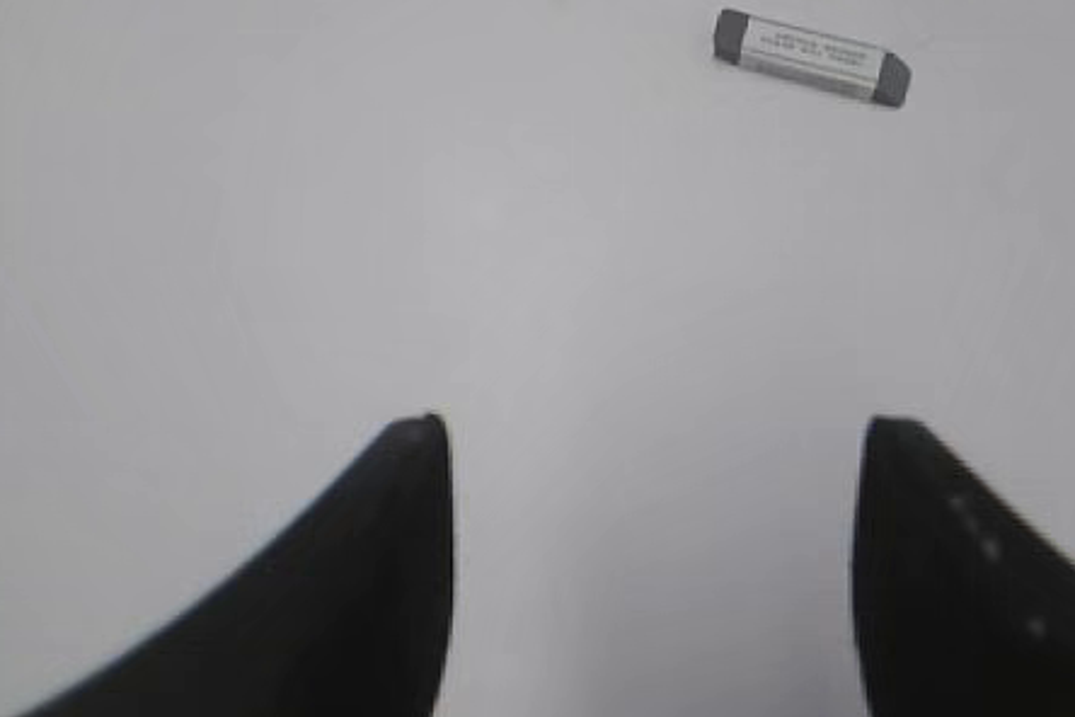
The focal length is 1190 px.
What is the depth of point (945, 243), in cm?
36.8
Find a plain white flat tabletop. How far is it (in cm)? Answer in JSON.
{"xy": [284, 81], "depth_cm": 38.8}
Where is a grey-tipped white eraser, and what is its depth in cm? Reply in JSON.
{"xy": [809, 54], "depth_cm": 38.5}
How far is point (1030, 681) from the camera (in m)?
0.074
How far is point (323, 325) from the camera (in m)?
0.357
